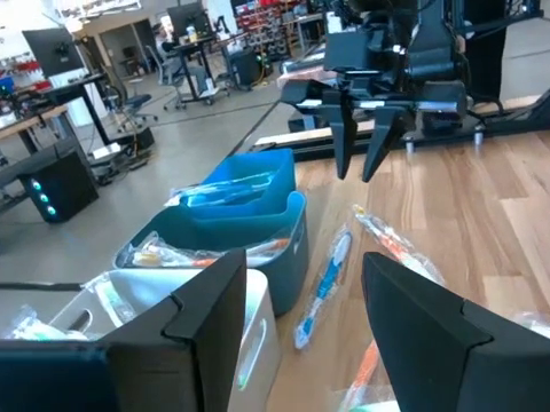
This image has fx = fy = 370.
Camera-to-spot at pixel column 401, row 222 range?
1: 47 cm
2: 93 cm
3: 360 cm
4: 183 cm
-> 1
From the viewpoint of this shot, is the spot at pixel column 174, row 153 under 200 cm away?
1: No
2: Yes
-> 1
How much deeper does the spot at pixel column 162, row 80 sit in the image than the spot at pixel column 323, row 86?
1: 492 cm
2: 939 cm
-> 1
Tell me how far into the scene the spot at pixel column 84, row 251 sits, measured from the camera.
1: 255 cm
2: 388 cm
-> 1
Give an estimate of the distance between the spot at pixel column 201, row 393 and the spot at pixel column 401, row 222.
1: 92 cm
2: 21 cm
3: 44 cm
-> 3
depth of the spot at pixel column 162, row 253
1: 72 cm
2: 44 cm
-> 2
